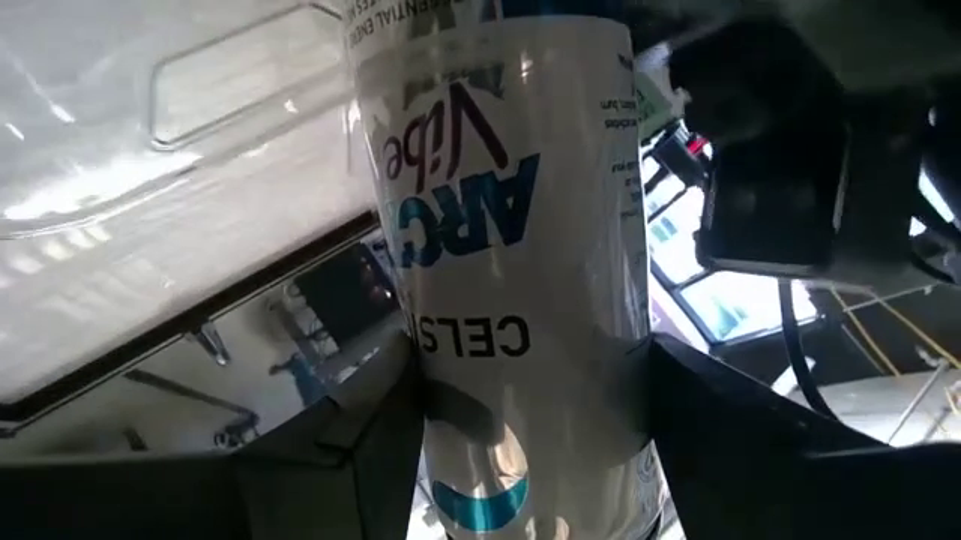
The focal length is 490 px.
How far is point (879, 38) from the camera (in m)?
0.09
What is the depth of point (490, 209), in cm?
8.6
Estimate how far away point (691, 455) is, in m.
0.08
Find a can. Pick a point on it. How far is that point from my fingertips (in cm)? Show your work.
Where the fingertips would meet: at (537, 352), depth ≈ 10.9 cm
Can: at (496, 80), depth ≈ 8.4 cm
Forward = object depth − fingertip depth = 8.4 − 10.9 = -2.5 cm
Right of the fingertips ≈ -0.9 cm
Down from the fingertips ≈ -5.2 cm
Total distance = √(forward² + right² + down²) = √((-2.5)² + (-0.9)² + (-5.2)²) = 5.8 cm
